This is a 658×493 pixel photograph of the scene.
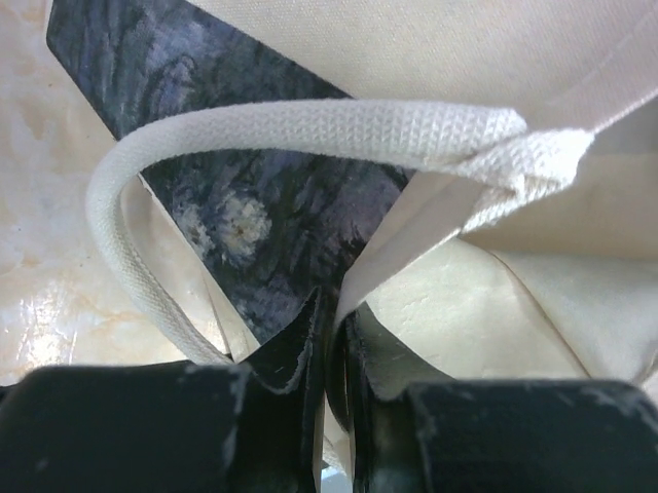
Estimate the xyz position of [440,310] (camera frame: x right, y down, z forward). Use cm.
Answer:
(5.5, 3.3, 20.7)

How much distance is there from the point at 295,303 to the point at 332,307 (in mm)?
18

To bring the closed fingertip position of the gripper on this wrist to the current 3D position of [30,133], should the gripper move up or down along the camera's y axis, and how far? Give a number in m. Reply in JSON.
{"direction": "up", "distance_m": 0.076}

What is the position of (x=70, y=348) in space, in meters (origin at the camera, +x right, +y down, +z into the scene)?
(-0.151, 0.058, 0.228)

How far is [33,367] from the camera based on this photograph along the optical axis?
0.718ft

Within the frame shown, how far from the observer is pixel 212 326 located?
276mm

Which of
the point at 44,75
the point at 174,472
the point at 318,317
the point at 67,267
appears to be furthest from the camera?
the point at 67,267

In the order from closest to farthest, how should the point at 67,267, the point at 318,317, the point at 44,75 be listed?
the point at 318,317, the point at 44,75, the point at 67,267

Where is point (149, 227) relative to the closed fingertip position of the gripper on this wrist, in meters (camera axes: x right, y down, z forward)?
(-0.113, -0.031, 0.092)

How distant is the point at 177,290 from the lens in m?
0.26

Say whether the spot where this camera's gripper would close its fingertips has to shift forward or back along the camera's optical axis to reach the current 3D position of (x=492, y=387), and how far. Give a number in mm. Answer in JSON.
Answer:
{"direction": "back", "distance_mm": 116}

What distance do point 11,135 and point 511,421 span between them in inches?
9.73

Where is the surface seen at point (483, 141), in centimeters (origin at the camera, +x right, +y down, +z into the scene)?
(2.7, -1.9, 7.3)

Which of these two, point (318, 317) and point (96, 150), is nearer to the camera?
point (318, 317)

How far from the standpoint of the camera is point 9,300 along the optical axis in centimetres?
20.7

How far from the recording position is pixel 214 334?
0.912 ft

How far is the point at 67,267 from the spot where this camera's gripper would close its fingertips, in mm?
164

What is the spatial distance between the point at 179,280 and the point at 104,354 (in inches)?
2.39

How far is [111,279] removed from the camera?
23.4cm

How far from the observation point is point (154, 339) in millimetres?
256

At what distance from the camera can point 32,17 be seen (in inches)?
7.54

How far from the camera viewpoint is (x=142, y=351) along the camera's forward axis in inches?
9.94

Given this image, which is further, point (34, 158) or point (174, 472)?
point (34, 158)

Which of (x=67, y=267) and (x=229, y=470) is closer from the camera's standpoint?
(x=229, y=470)

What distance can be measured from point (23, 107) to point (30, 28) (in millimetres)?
37

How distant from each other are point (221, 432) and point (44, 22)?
243 millimetres
